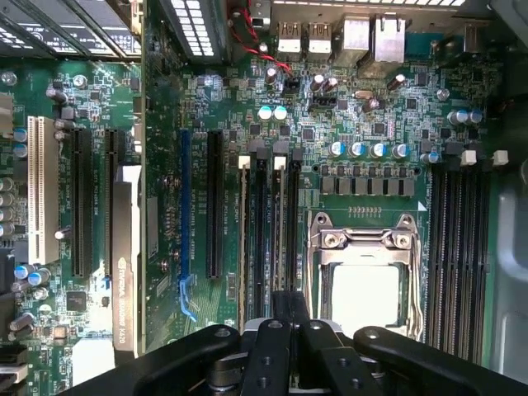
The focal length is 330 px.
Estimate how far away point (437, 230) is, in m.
0.211
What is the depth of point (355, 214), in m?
0.208
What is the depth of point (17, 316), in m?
0.200
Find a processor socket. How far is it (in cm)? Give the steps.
Location: (369, 266)
Opposite edges: (319, 274), (419, 276)
Apparent size = sqrt((419 - 319)**2 + (276 - 274)**2) = 100 px
Real size ~ 6.7 cm
Depth = focal length * real size / apparent size = 330 * 6.7 / 100 = 22.1 cm
